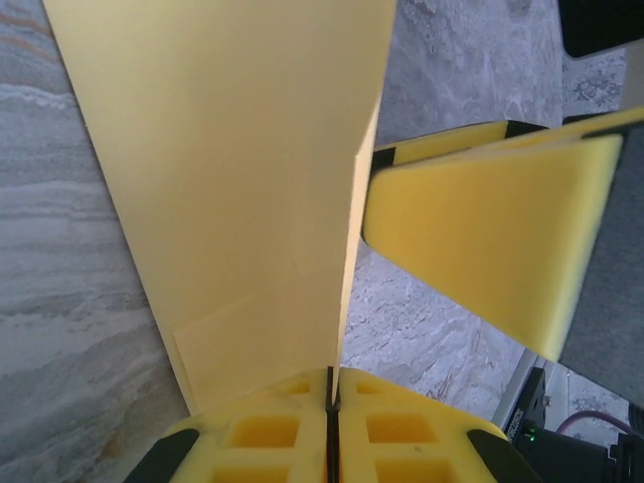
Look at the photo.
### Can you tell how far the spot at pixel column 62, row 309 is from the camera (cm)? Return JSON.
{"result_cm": 7.2}

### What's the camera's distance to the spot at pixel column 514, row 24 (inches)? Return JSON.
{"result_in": 11.5}

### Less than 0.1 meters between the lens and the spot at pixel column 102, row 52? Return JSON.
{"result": true}

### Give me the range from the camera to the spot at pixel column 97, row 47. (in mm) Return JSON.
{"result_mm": 70}

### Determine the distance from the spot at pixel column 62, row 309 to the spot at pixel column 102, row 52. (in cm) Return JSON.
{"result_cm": 4.7}

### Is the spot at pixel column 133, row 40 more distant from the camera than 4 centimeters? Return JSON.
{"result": true}

